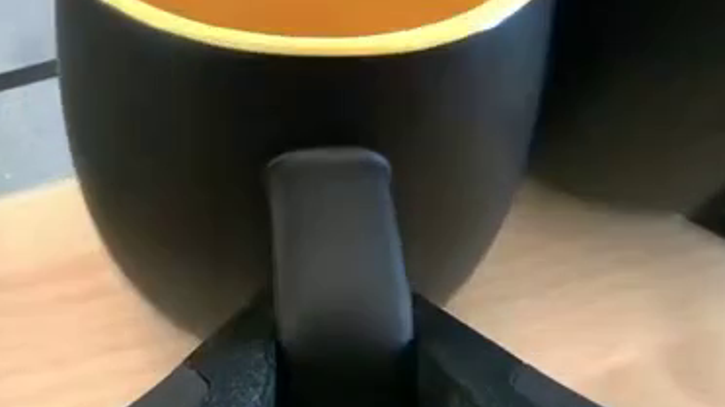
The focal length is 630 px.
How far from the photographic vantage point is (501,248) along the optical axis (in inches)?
7.87

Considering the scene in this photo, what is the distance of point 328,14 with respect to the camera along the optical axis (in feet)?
0.539

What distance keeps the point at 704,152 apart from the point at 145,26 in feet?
0.439

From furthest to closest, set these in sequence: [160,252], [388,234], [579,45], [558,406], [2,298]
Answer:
[2,298] > [579,45] > [160,252] > [388,234] > [558,406]

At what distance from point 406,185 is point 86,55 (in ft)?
0.194

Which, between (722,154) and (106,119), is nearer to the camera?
(106,119)

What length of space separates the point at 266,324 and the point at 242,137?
0.098 feet

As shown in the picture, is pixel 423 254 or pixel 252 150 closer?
pixel 252 150

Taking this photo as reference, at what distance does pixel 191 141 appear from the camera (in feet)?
0.326

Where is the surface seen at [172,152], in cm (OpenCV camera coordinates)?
(-3.2, -0.8, 10.2)

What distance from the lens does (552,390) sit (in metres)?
0.072

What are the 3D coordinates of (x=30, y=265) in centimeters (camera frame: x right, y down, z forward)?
(-10.3, 2.0, 18.4)

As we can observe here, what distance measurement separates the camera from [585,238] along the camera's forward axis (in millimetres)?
203

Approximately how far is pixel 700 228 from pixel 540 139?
0.067m

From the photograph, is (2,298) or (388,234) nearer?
(388,234)

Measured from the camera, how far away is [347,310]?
81mm

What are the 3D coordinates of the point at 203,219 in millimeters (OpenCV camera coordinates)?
(-28, 3, 108)

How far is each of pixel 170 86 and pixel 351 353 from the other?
49 mm

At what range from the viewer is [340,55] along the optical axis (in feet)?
0.300

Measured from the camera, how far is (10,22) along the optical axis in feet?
4.336

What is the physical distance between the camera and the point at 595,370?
180 mm

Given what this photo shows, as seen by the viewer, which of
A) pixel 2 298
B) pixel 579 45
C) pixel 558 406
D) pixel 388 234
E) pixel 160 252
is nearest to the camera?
pixel 558 406

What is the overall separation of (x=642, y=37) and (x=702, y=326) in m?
0.091
